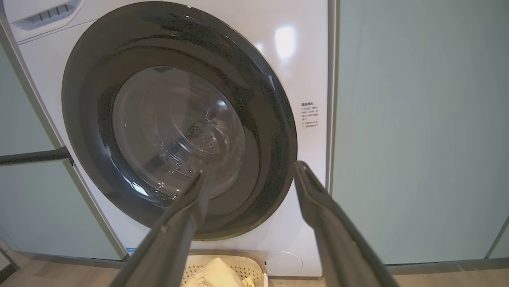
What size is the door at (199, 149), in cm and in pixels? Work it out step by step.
True size ≈ 47.6 cm
Endpoints: (106, 14), (253, 228)
Size in the image = √((253 - 106)² + (228 - 14)²) = 260 px
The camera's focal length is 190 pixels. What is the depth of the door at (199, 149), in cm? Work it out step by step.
Depth = focal length · true size / size in the image = 190 · 47.6 / 260 = 34.8 cm
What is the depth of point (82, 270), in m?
0.714
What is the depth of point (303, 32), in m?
0.293
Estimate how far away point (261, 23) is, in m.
0.293
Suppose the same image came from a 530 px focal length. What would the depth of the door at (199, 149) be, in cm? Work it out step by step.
Depth = focal length · true size / size in the image = 530 · 47.6 / 260 = 97.0 cm
